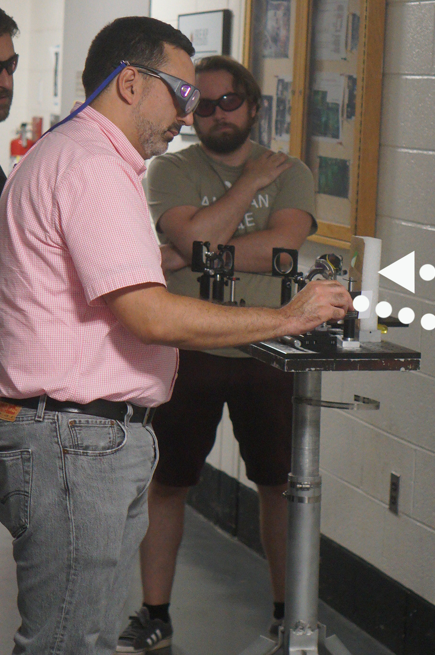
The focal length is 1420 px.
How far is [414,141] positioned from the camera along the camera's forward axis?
12.7 feet

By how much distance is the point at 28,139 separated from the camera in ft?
24.3

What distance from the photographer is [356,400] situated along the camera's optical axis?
291 centimetres

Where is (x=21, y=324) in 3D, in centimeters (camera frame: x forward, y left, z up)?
(244, 34, 1)

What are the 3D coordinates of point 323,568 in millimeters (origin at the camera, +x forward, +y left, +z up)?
(4471, -332, -749)

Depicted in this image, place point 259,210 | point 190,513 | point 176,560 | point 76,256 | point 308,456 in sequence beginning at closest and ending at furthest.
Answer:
point 76,256, point 308,456, point 259,210, point 176,560, point 190,513

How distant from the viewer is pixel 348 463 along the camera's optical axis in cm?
430

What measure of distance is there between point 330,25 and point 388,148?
486 mm

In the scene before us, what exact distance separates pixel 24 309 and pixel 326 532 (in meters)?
2.22

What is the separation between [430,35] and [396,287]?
0.71m

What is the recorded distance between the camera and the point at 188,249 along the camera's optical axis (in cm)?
355

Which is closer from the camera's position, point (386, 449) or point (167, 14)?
point (386, 449)

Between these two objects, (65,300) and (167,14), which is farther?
(167,14)

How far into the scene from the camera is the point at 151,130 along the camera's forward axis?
251cm

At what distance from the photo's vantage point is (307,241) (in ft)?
14.7

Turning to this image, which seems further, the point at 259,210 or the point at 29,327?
the point at 259,210

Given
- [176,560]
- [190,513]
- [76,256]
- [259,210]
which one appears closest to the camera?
[76,256]

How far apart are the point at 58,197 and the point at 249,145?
1500 mm

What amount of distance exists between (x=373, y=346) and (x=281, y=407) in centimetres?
81

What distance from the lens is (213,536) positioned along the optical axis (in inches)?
201

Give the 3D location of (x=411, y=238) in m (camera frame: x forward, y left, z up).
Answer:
(3.91, -0.54, 0.25)

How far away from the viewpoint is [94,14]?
6.59 meters

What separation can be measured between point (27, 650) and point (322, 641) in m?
0.95
